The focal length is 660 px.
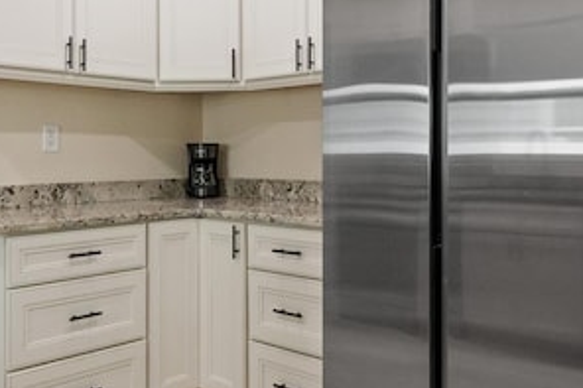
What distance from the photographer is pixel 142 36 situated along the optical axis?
295 centimetres

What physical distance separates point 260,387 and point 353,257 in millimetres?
817

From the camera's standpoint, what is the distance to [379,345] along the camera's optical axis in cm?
203

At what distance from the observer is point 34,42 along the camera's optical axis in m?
2.54

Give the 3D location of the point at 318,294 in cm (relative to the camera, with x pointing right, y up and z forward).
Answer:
(9, -36, 241)

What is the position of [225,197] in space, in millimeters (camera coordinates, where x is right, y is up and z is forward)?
(-349, -20, 3423)

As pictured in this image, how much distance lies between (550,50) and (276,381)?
152 centimetres

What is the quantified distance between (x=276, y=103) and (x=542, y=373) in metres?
1.89

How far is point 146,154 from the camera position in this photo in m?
3.33

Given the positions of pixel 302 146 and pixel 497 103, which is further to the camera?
pixel 302 146

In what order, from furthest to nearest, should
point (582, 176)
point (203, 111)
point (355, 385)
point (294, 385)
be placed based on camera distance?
1. point (203, 111)
2. point (294, 385)
3. point (355, 385)
4. point (582, 176)

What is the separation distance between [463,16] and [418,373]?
995 millimetres

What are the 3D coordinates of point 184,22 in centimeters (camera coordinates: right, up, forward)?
(-50, 79, 302)

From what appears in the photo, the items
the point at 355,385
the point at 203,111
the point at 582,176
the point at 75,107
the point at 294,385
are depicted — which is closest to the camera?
the point at 582,176

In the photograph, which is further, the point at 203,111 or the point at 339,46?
the point at 203,111

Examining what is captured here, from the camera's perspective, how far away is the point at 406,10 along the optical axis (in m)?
1.95

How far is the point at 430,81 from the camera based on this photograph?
191cm

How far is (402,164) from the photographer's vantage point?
1952 millimetres

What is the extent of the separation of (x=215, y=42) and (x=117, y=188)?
2.79 ft

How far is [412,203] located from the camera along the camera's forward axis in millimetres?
1939

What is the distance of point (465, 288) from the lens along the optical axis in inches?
72.9

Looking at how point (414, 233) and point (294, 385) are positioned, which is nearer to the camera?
point (414, 233)

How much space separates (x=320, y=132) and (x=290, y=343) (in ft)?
3.39
